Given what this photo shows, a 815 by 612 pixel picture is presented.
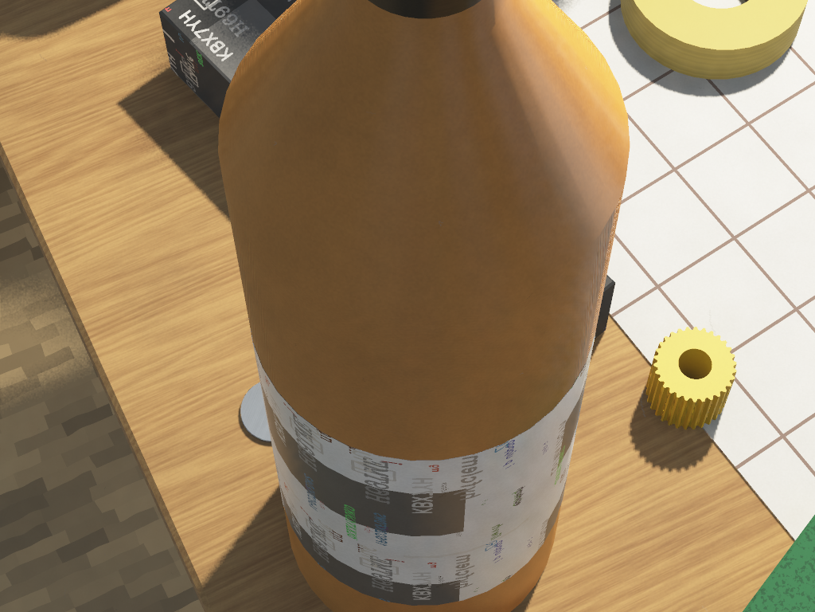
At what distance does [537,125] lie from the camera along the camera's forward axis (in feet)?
1.17

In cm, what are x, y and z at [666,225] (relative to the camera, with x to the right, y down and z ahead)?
(9.1, -2.8, 64.6)

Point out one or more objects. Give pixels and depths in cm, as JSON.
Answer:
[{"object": "gear", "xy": [691, 378], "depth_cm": 61.9}]

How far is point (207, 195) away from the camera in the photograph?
0.65 metres

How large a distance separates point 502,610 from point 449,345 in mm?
211

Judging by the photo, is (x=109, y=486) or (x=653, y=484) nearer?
(x=653, y=484)

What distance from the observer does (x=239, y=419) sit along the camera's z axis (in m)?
0.61

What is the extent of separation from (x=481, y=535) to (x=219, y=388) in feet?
0.50

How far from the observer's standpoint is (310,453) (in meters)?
0.47

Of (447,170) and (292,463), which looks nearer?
(447,170)

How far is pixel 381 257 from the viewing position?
365 mm

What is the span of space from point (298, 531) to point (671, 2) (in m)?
0.25

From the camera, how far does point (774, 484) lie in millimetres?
603

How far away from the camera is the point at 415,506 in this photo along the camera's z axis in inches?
18.50

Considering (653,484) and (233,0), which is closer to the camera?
(653,484)

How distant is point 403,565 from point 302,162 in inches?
7.15

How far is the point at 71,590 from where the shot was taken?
1.35 metres

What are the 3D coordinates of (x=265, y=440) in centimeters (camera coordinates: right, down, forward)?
(-4.7, 4.5, 61.0)
